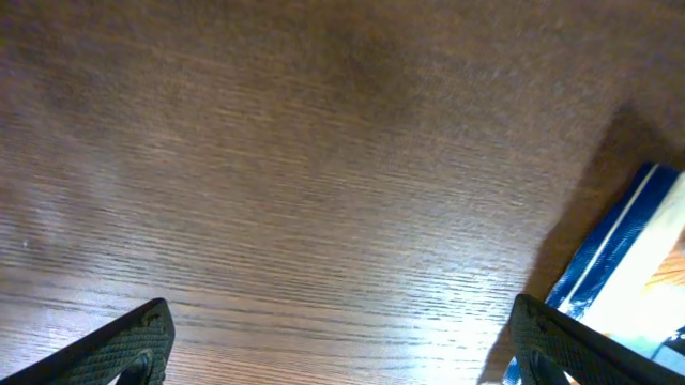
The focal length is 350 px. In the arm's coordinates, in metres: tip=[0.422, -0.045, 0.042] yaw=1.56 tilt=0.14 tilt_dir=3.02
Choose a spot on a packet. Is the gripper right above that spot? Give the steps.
Packet: at (619, 288)
Spot straight below the gripper: (340, 235)
Error right in the image ~ 0.122 m
Error up in the image ~ -0.024 m
Image right, in the arm's axes = (cos(yaw), sin(yaw)) = (cos(1.56), sin(1.56)) = (0.011, 1.000)
Image up, in the arm's axes = (-sin(yaw), cos(yaw)) = (-1.000, 0.011)
Move = error right * image right + error up * image up = 0.122 * (0.011, 1.000) + (-0.024) * (-1.000, 0.011) = (0.025, 0.122) m
Goal = tip + move = (0.422, -0.045) + (0.025, 0.122) = (0.447, 0.077) m
Length of the move = sqrt(0.025**2 + 0.122**2) = 0.125 m
Lined up (within 0.02 m)? 0.125 >= 0.02, so no
